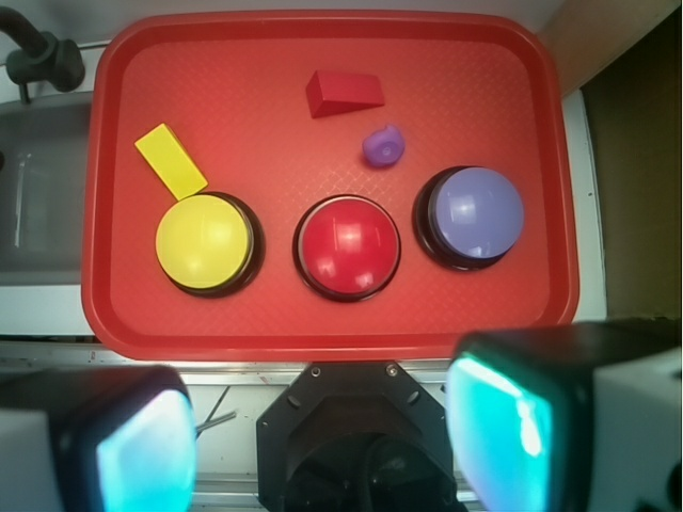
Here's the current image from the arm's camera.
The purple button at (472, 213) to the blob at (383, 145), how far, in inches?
approximately 3.5 inches
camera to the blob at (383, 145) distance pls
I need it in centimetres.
approximately 28.5 centimetres
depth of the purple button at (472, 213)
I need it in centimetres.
approximately 26.8 centimetres
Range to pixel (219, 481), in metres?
approximately 0.296 metres
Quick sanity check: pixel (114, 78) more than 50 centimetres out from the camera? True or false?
false
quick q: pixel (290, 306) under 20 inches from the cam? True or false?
true
